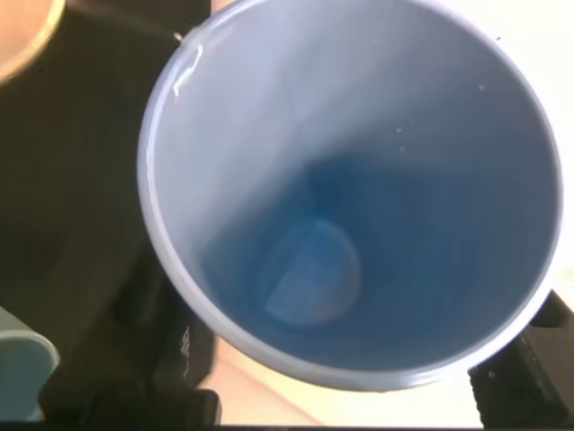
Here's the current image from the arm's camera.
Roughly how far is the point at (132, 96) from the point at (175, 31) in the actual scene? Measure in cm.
~5.8 centimeters.
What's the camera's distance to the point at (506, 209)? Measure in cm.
~8.7 centimeters.
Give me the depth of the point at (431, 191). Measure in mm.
~113 millimeters.
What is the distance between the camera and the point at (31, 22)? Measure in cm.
~11.3 centimeters.
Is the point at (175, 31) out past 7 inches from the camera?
Yep.
